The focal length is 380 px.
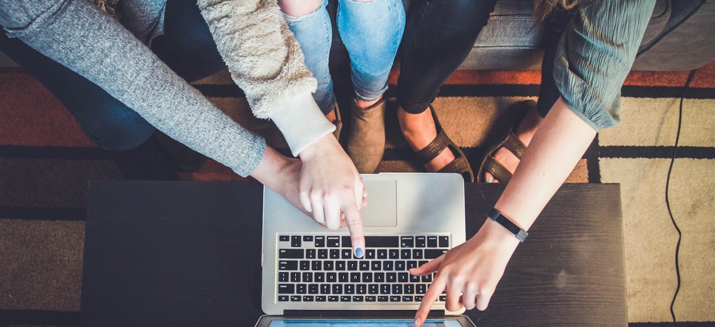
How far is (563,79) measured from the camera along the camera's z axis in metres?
0.60

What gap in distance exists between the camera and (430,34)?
2.66 ft

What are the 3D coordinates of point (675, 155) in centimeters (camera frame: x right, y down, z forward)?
(102, -3, 123)

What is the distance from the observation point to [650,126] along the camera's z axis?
4.09 ft

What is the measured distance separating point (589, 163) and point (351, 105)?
2.58 feet

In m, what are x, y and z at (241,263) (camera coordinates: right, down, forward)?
(-0.20, 0.17, 0.67)

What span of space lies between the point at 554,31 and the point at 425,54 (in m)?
0.32

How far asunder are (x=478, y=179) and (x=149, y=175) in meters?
0.96

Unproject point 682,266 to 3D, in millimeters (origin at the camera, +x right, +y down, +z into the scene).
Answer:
(1009, 320, 1186)

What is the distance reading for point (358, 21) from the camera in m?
0.75

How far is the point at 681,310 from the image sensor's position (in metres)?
1.17

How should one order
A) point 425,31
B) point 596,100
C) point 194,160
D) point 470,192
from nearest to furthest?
1. point 596,100
2. point 470,192
3. point 425,31
4. point 194,160

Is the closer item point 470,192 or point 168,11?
point 470,192

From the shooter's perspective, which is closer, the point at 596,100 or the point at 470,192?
the point at 596,100

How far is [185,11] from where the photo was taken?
828mm

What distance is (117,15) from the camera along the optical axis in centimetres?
72

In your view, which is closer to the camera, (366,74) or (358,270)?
(358,270)

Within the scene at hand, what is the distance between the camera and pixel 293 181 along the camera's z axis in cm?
64

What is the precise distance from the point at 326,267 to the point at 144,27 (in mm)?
581

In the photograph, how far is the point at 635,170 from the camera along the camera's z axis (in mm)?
1225

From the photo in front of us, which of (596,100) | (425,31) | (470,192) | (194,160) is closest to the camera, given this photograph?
(596,100)

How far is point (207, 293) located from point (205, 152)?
0.25 m

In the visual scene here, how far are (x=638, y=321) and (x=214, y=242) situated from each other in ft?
4.12
